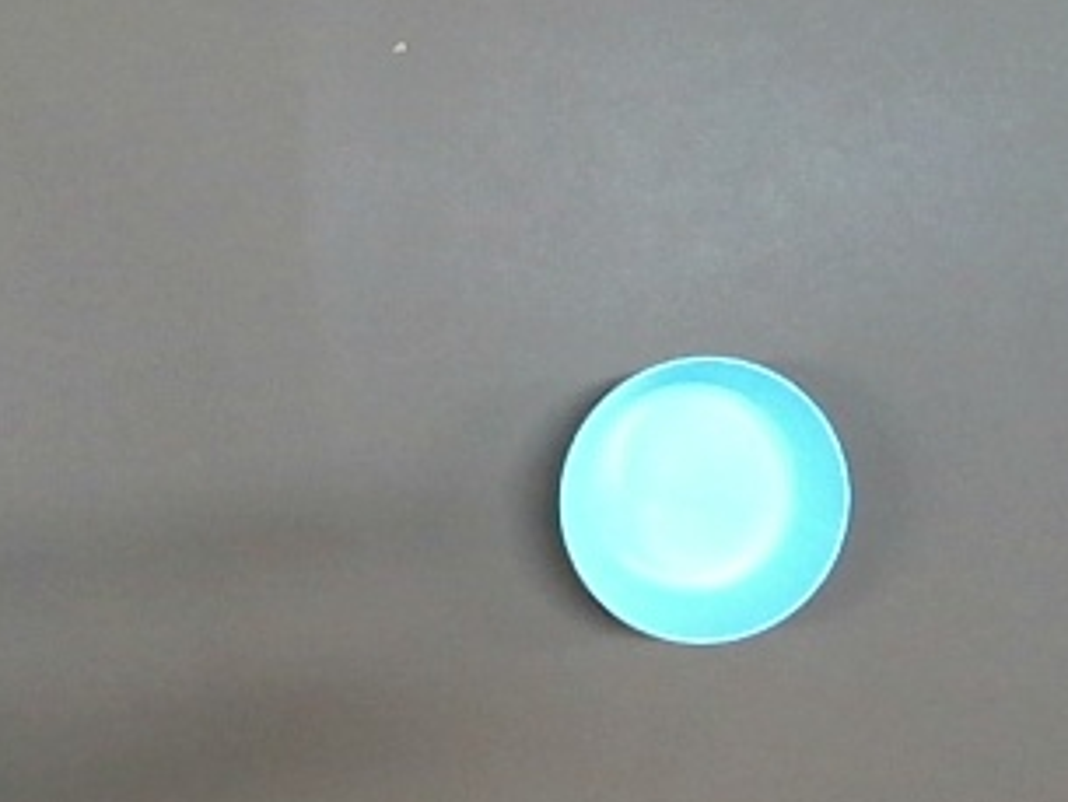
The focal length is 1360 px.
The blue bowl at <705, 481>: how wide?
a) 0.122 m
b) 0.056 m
a
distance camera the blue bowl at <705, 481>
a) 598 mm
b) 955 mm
a
